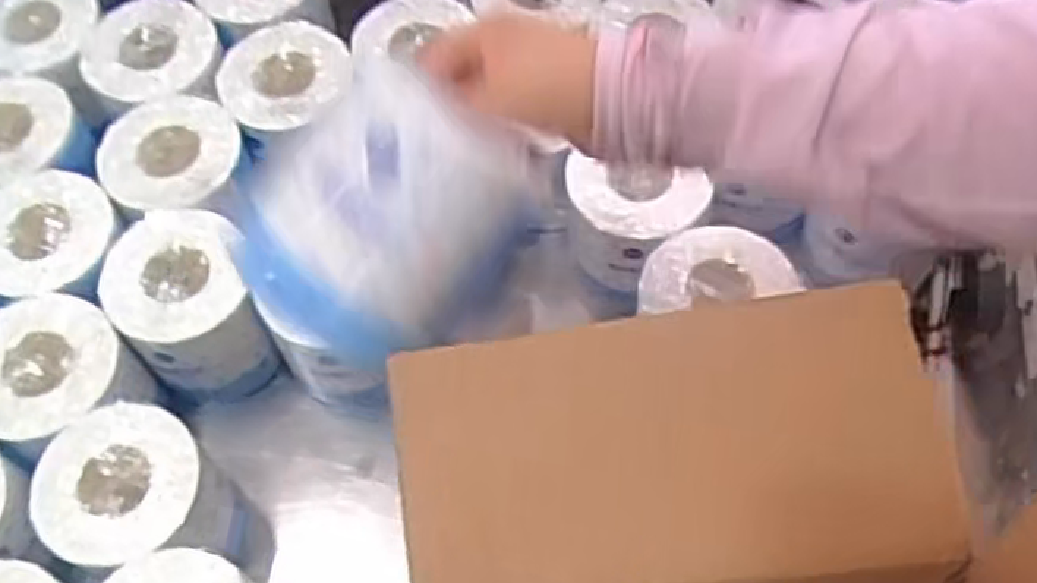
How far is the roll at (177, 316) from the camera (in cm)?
72.8
